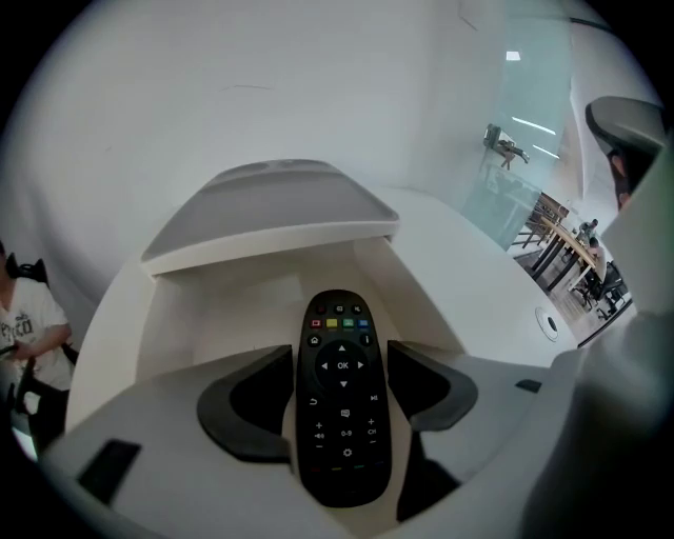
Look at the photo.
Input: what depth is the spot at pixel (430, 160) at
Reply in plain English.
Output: Looks like 16.2 in.
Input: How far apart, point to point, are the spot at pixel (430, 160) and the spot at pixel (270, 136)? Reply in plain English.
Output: That's roughly 18.6 in.
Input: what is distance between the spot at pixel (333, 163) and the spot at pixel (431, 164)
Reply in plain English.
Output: My estimate is 12.9 in.
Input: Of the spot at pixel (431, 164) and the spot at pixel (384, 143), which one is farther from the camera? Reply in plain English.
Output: That's the spot at pixel (431, 164).
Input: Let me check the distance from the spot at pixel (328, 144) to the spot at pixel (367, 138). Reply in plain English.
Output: I get 4.1 in.
